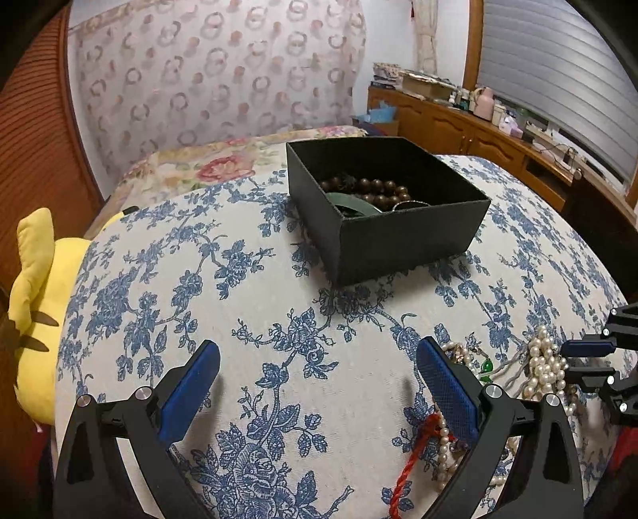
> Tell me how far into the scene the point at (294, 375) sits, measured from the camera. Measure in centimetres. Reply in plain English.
From the viewpoint of this photo, the point at (294, 375) is 12.3 centimetres away.
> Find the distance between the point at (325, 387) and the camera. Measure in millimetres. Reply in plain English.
The camera is separated from the point at (325, 387) by 119 millimetres.
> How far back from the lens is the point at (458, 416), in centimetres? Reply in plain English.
The point at (458, 416) sits 6.4 centimetres from the camera.
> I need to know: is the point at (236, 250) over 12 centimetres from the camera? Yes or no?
Yes
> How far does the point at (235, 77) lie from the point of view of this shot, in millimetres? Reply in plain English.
The point at (235, 77) appears at a camera distance of 1323 millimetres.
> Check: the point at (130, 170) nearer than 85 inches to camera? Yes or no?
Yes
